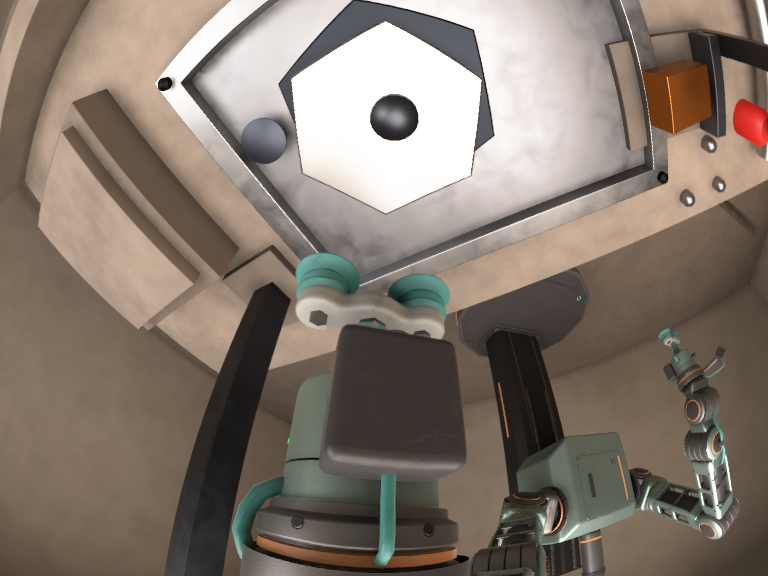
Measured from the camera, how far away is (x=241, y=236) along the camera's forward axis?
0.532m

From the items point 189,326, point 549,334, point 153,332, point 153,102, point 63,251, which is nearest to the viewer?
point 153,102

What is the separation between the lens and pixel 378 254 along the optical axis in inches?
21.17

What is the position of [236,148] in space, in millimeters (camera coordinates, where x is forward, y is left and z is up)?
(386, 221, 209)

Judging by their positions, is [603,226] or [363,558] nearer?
[363,558]

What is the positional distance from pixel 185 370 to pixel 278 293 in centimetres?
194.5

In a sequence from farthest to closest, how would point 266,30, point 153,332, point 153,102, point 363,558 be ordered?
1. point 153,332
2. point 153,102
3. point 266,30
4. point 363,558

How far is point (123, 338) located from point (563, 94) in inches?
96.08

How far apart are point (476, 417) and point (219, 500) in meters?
2.082

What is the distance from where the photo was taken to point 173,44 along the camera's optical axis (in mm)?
278

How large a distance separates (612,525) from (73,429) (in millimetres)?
3201

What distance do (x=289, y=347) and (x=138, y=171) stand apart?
0.561 m

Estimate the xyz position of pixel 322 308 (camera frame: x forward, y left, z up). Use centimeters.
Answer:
(12.9, 2.7, -0.9)

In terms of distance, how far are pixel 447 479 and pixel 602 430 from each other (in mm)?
1117

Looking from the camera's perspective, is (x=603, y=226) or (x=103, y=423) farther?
(x=103, y=423)

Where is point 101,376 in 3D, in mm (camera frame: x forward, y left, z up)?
(1278, 1793, -562)

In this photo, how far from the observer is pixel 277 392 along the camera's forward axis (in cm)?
216.7

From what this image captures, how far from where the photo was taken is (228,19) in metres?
0.245

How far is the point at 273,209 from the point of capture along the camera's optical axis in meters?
0.450

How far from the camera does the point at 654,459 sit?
3.657 ft

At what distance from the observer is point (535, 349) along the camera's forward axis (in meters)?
1.086

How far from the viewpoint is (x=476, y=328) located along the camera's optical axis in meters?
1.141

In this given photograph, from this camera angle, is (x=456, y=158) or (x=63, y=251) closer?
(x=456, y=158)
